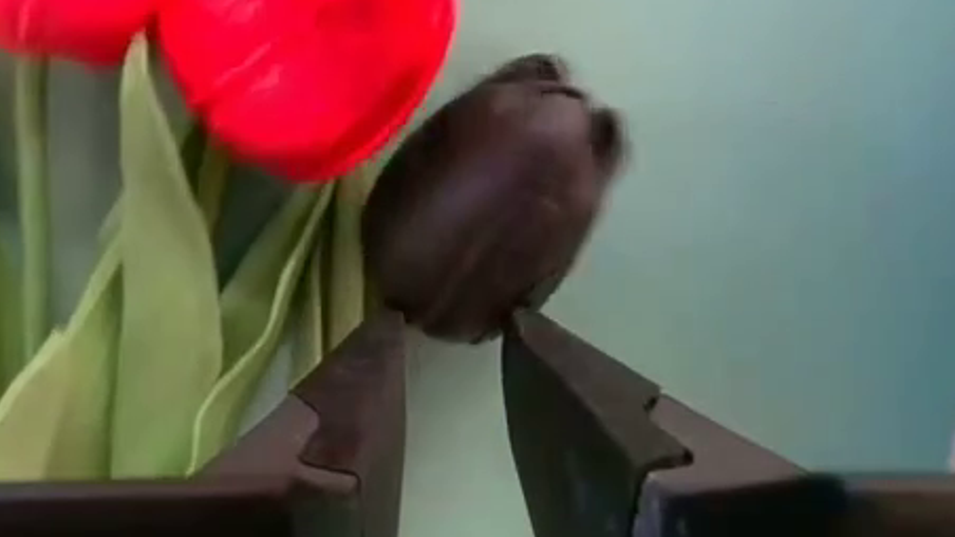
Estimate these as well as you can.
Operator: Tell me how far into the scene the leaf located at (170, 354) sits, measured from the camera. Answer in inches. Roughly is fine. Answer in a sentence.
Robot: The distance between the lens and the leaf located at (170, 354) is 4in.
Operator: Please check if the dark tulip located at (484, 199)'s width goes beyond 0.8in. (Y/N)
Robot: Y
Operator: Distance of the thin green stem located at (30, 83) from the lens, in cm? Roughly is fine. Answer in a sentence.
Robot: The camera sees the thin green stem located at (30, 83) at a depth of 11cm.
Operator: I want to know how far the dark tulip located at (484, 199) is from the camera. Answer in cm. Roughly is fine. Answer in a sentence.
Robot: In camera coordinates, the dark tulip located at (484, 199) has a depth of 10cm.
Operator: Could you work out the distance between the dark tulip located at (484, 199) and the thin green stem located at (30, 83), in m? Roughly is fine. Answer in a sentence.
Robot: The direct distance between the dark tulip located at (484, 199) and the thin green stem located at (30, 83) works out to 0.07m.
